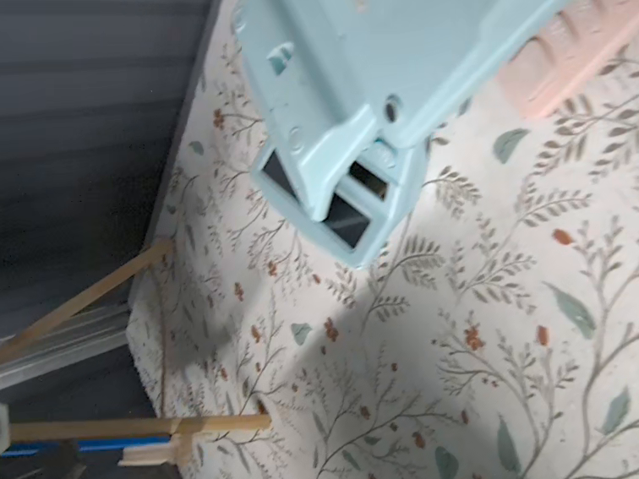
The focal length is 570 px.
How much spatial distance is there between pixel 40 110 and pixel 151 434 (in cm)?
26.8

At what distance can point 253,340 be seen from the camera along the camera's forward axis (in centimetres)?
54.6

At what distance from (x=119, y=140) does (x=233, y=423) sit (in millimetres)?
279

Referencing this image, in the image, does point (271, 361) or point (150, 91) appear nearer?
point (271, 361)

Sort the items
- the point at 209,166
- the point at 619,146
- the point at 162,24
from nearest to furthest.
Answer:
1. the point at 619,146
2. the point at 162,24
3. the point at 209,166

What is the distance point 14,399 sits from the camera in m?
0.841

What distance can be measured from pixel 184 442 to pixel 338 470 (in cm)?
12.8

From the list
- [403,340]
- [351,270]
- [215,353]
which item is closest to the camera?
[403,340]

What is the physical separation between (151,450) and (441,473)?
0.907ft

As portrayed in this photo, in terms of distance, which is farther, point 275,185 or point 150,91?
point 150,91

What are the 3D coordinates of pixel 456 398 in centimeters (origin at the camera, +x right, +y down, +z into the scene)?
(8.3, 8.9, 33.3)

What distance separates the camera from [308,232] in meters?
0.339

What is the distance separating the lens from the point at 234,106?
1.557ft

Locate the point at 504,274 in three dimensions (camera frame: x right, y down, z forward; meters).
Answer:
(0.096, 0.017, 0.280)

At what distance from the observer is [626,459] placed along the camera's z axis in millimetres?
242

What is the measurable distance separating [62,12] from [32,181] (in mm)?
197

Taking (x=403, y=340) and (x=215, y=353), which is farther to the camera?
(x=215, y=353)

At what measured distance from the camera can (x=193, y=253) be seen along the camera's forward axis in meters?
0.618

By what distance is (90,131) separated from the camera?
0.575 m

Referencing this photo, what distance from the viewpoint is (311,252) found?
42.7 centimetres

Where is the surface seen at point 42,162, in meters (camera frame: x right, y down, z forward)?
(-0.246, -0.067, 0.584)

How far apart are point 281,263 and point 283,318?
1.87 inches

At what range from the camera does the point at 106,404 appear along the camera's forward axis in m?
0.870
